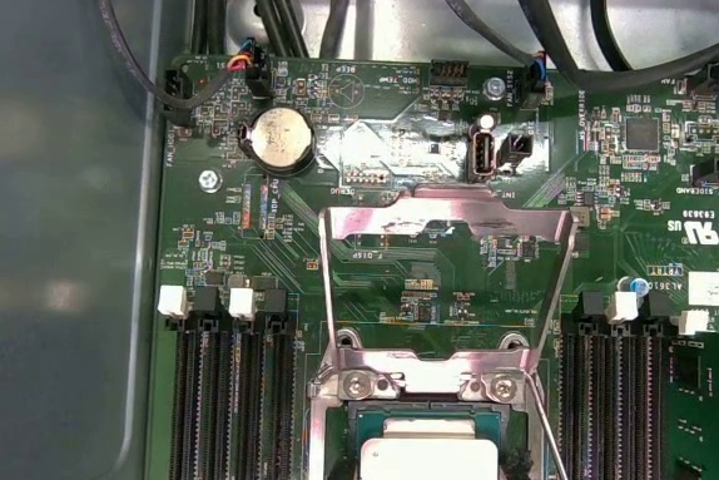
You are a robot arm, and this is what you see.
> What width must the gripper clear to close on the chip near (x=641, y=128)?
1cm
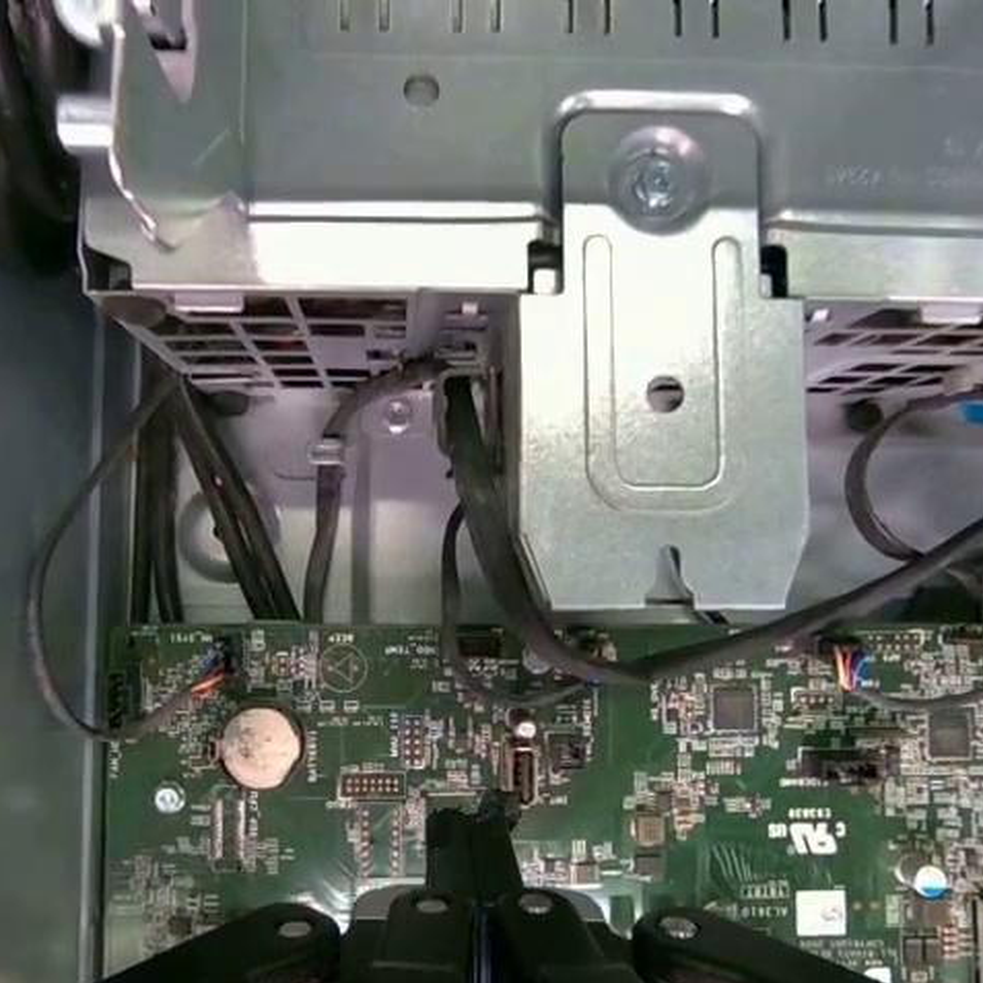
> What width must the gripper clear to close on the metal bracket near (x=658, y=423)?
5cm
